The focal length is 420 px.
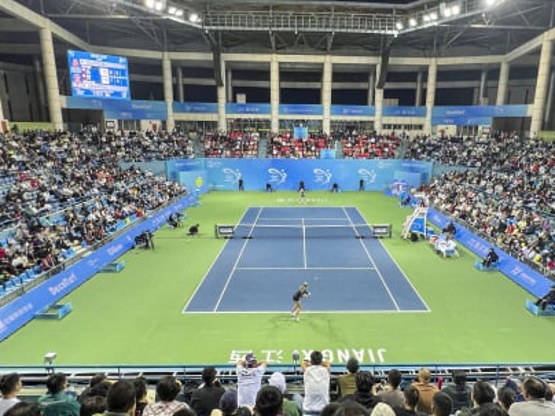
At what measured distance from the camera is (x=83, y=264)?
19.0 meters

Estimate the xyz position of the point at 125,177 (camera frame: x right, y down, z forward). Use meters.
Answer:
(-12.37, -2.45, 34.77)

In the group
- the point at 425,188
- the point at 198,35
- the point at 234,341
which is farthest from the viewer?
the point at 198,35

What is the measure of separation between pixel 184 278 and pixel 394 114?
1381 inches

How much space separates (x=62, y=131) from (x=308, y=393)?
3706 centimetres

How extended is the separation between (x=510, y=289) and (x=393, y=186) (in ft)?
78.3

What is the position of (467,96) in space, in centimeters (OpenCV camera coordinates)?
(2655, -1548, 5803)

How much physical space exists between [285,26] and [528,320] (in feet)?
125

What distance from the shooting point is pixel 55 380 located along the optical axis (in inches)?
220

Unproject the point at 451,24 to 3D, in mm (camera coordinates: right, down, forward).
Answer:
(16748, -17691, 40223)

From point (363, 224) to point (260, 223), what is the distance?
7300mm

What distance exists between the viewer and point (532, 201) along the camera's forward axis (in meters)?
25.2

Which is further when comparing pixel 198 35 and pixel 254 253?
pixel 198 35

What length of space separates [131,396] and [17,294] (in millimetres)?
13918

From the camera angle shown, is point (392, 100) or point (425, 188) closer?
point (425, 188)

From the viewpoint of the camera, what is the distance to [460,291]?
1715 centimetres

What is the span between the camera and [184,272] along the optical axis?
19.8 meters

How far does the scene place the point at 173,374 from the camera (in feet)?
29.5

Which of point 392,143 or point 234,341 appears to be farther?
point 392,143

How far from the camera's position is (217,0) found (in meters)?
41.9

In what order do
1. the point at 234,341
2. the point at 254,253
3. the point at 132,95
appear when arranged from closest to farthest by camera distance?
the point at 234,341, the point at 254,253, the point at 132,95

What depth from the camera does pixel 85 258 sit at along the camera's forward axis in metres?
19.3

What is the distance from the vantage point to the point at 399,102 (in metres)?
59.9
